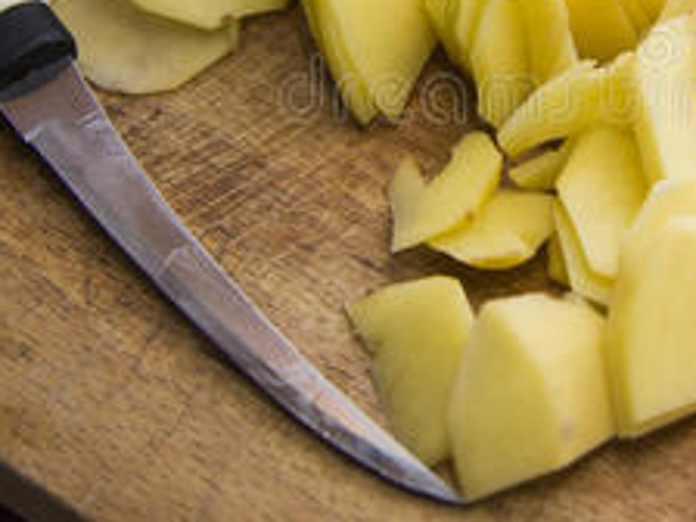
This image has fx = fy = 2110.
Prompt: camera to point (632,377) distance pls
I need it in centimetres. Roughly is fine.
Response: 33 cm.

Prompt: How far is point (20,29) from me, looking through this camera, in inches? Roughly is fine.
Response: 15 in.

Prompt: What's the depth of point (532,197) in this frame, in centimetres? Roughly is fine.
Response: 36 cm.

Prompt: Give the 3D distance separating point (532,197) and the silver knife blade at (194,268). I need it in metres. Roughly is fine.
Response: 0.06 m.

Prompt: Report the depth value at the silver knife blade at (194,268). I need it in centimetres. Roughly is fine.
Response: 35 cm.

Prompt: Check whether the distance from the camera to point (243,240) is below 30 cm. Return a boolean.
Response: False

